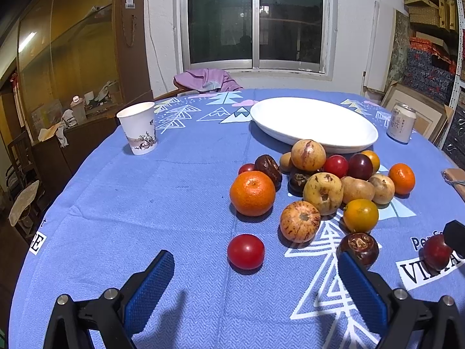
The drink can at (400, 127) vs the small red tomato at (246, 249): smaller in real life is the small red tomato.
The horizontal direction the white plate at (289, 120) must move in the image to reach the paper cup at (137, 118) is left.
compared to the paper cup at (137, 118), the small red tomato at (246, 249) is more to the right in this shot.
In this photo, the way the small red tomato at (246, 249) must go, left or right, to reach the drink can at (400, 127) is right.
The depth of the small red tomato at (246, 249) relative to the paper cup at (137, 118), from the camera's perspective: closer.
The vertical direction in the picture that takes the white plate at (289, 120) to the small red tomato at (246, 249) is down.
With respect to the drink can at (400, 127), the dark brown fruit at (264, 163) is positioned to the left in the frame.
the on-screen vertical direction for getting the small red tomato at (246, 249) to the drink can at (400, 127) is up
